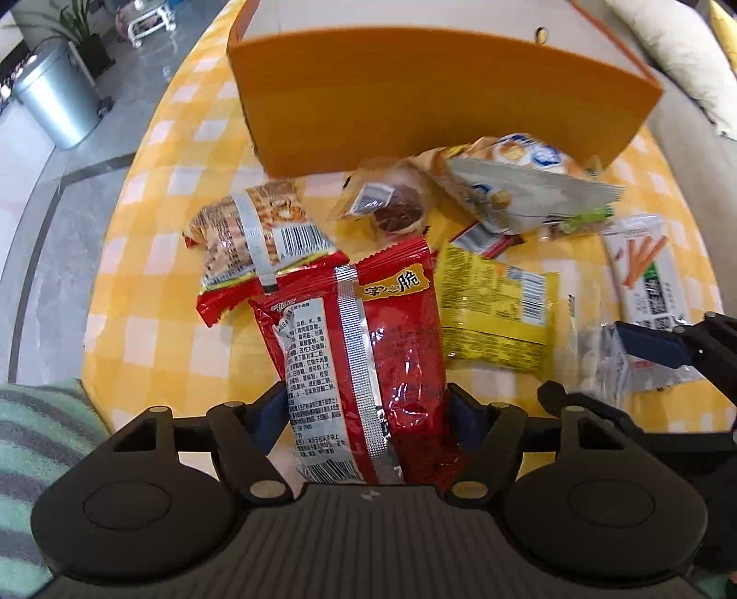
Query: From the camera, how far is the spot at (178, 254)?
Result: 21.2 cm.
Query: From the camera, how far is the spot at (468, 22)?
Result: 27.5 cm.
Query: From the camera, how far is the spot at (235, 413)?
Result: 9.8 cm.
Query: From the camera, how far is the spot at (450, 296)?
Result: 18.6 cm.
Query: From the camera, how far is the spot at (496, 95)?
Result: 17.1 cm.
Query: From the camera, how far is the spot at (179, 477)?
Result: 5.7 cm.
